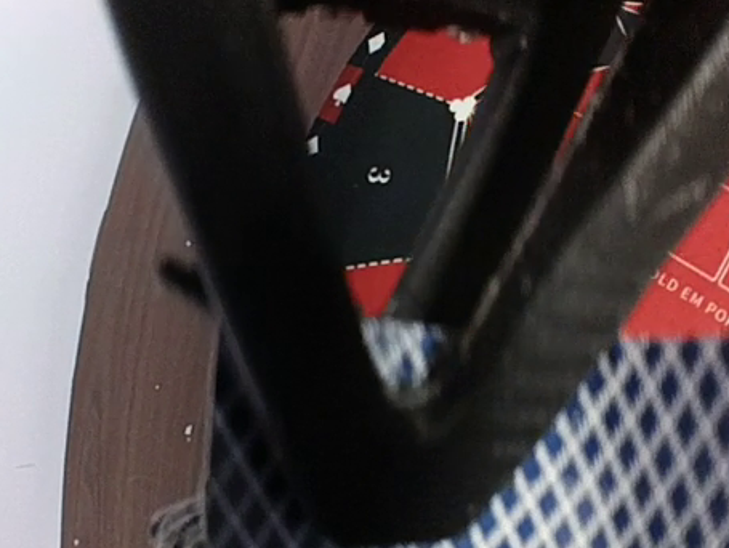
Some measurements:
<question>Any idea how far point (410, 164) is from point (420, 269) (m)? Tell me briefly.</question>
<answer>Approximately 0.245 meters.</answer>
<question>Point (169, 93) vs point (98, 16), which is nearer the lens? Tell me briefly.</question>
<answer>Point (169, 93) is nearer the lens.</answer>
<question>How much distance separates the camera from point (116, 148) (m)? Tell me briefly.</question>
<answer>The camera is 0.475 meters from point (116, 148).</answer>
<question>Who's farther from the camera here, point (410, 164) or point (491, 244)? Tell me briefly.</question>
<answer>Farther: point (410, 164)</answer>
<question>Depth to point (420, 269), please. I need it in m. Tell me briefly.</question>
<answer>It's 0.073 meters away.</answer>
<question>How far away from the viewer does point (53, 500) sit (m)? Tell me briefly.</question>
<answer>Roughly 0.448 meters.</answer>
